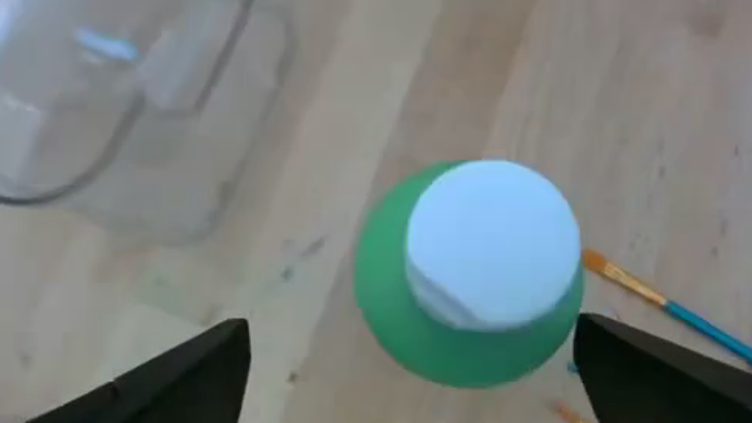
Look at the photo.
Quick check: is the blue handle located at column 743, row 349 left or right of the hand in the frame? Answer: right
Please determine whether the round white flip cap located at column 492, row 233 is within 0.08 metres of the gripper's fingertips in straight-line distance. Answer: Yes.
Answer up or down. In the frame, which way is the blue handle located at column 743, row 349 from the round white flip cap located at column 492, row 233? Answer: down
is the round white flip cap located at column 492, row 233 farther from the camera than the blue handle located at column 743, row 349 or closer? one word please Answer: closer
